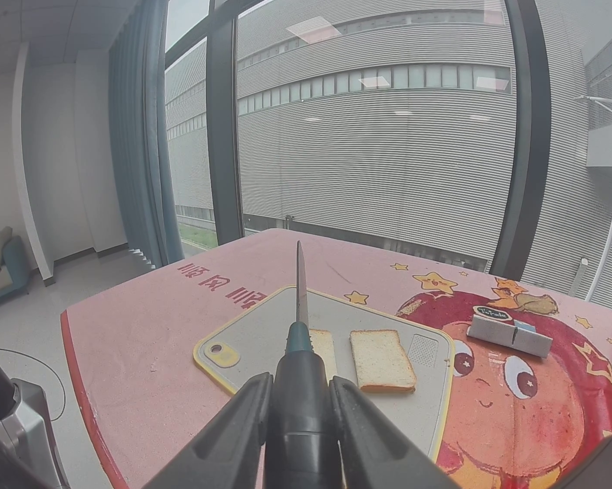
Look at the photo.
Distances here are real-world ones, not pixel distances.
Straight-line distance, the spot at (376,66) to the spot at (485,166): 56.7 centimeters.
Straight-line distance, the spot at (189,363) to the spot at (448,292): 40.4 centimeters.
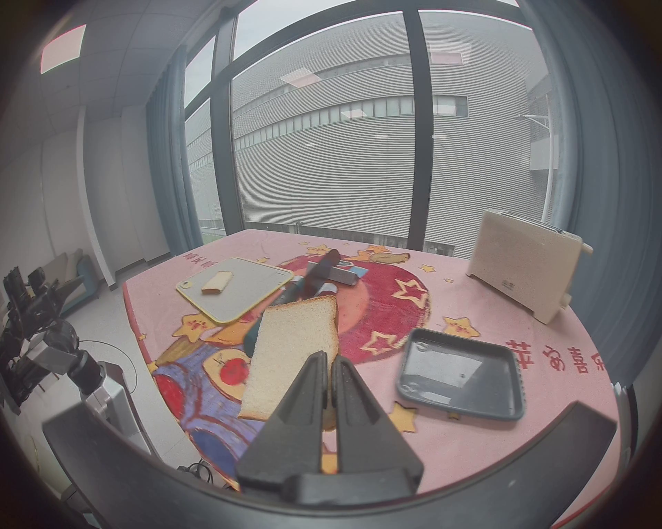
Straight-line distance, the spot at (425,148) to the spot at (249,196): 132.0 centimeters.
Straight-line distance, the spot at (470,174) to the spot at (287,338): 89.4 centimeters.
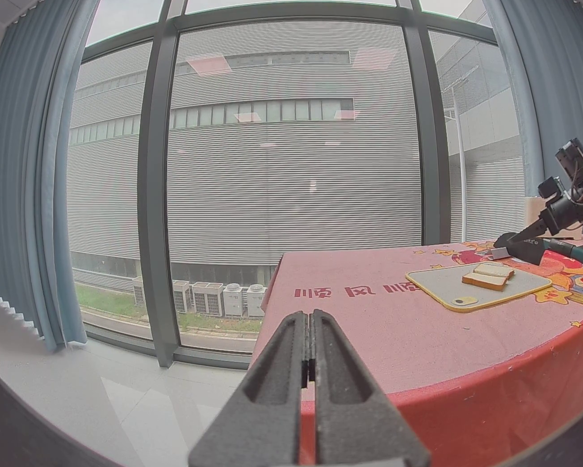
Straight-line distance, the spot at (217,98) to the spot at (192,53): 36.7 centimeters.
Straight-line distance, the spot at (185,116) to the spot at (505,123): 187.8 centimeters.
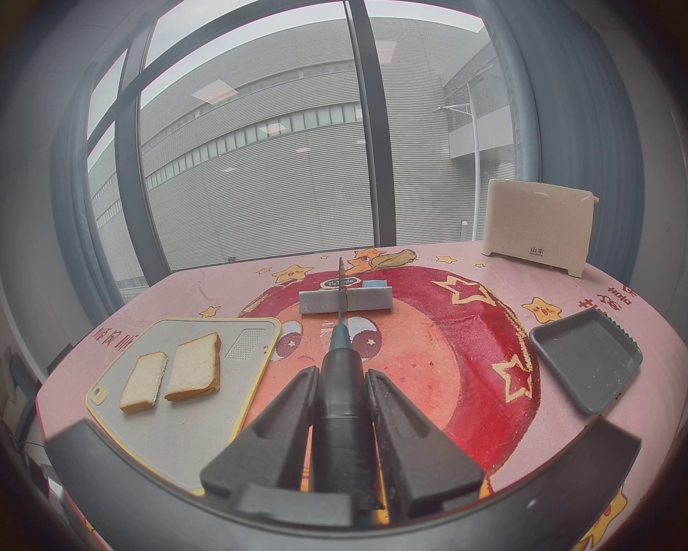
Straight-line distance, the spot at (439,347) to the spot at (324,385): 13.3 centimeters.
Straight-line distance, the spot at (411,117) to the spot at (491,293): 79.6 centimeters.
